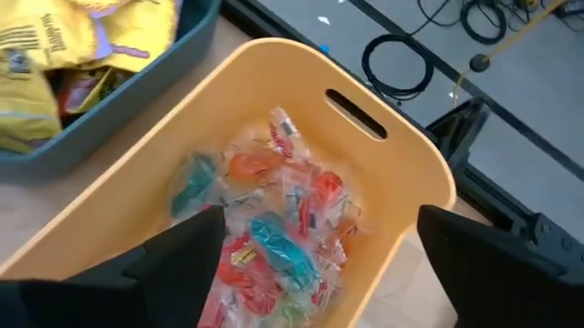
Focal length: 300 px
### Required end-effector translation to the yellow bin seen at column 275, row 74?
22 millimetres left, 45 millimetres up, 91 millimetres forward

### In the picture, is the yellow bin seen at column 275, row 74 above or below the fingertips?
above

